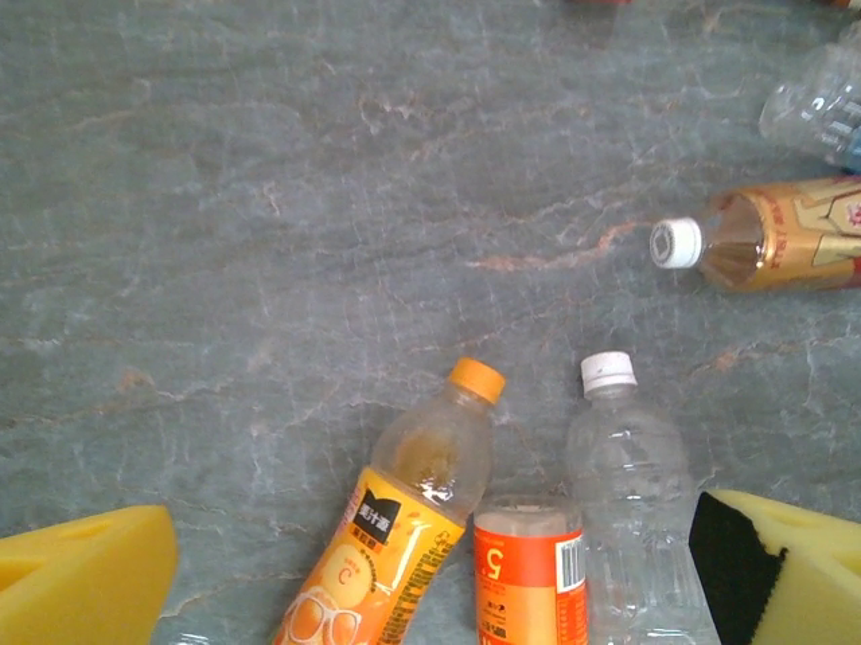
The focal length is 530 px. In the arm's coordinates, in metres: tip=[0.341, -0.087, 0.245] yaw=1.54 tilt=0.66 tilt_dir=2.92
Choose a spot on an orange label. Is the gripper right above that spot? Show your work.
Orange label: at (359, 597)
Going straight down, the gripper lands at: (383, 460)
Error right in the picture ~ -0.012 m
Error up in the picture ~ -0.063 m
Picture right, in the arm's axes = (cos(yaw), sin(yaw)) = (cos(1.54), sin(1.54)) = (0.031, 1.000)
Picture up, in the arm's axes = (-sin(yaw), cos(yaw)) = (-1.000, 0.031)
Move = error right * picture right + error up * picture up = -0.012 * (0.031, 1.000) + (-0.063) * (-1.000, 0.031) = (0.063, -0.014) m
Target = tip + move = (0.341, -0.087) + (0.063, -0.014) = (0.404, -0.101) m
Distance to move = sqrt(0.063**2 + (-0.014)**2) = 0.065 m
Lined up (within 0.02 m)? 0.065 >= 0.02, so no
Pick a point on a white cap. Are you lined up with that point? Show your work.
White cap: at (677, 238)
Going straight down, the gripper lands at: (383, 460)
Error right in the picture ~ 0.173 m
Error up in the picture ~ 0.125 m
Picture right, in the arm's axes = (cos(yaw), sin(yaw)) = (cos(1.54), sin(1.54)) = (0.031, 1.000)
Picture up, in the arm's axes = (-sin(yaw), cos(yaw)) = (-1.000, 0.031)
Move = error right * picture right + error up * picture up = 0.173 * (0.031, 1.000) + 0.125 * (-1.000, 0.031) = (-0.120, 0.177) m
Target = tip + move = (0.341, -0.087) + (-0.120, 0.177) = (0.221, 0.090) m
Distance to move = sqrt((-0.120)**2 + 0.177**2) = 0.214 m
Lined up (within 0.02 m)? 0.214 >= 0.02, so no
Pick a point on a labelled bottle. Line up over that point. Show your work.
Labelled bottle: at (772, 235)
Going straight down, the gripper lands at: (383, 460)
Error right in the picture ~ 0.221 m
Error up in the picture ~ 0.122 m
Picture right, in the arm's axes = (cos(yaw), sin(yaw)) = (cos(1.54), sin(1.54)) = (0.031, 1.000)
Picture up, in the arm's axes = (-sin(yaw), cos(yaw)) = (-1.000, 0.031)
Move = error right * picture right + error up * picture up = 0.221 * (0.031, 1.000) + 0.122 * (-1.000, 0.031) = (-0.115, 0.225) m
Target = tip + move = (0.341, -0.087) + (-0.115, 0.225) = (0.226, 0.138) m
Distance to move = sqrt((-0.115)**2 + 0.225**2) = 0.253 m
Lined up before the move (within 0.02 m)? 0.253 >= 0.02, so no
